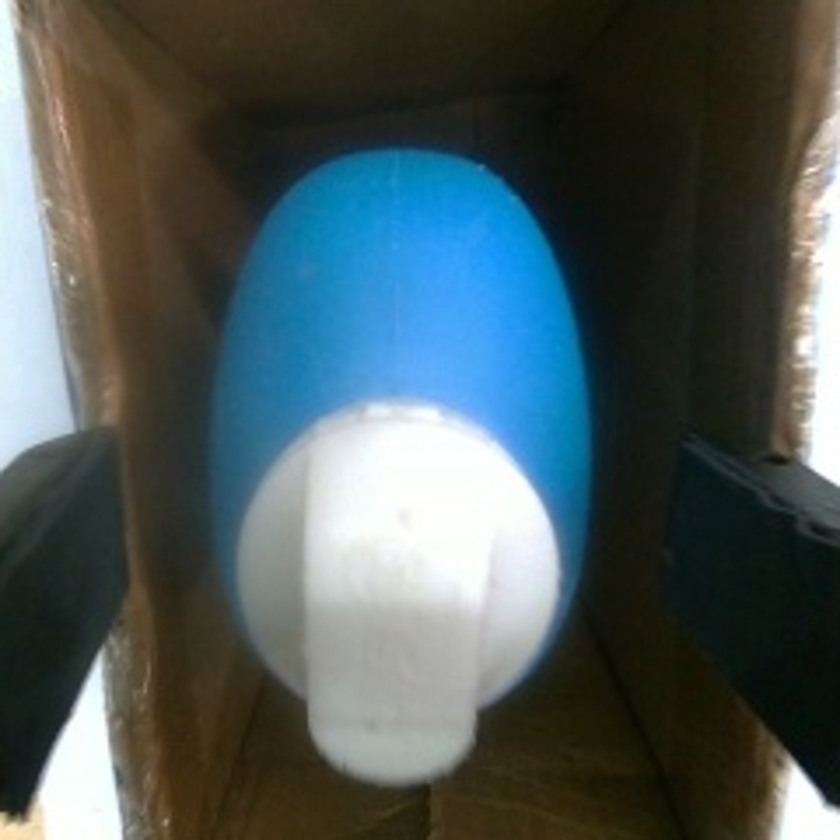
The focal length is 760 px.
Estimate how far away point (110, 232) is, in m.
0.111
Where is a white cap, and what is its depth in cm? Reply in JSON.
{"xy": [397, 568], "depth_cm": 6.7}
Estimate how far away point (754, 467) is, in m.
0.081
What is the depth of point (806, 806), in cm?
28.0
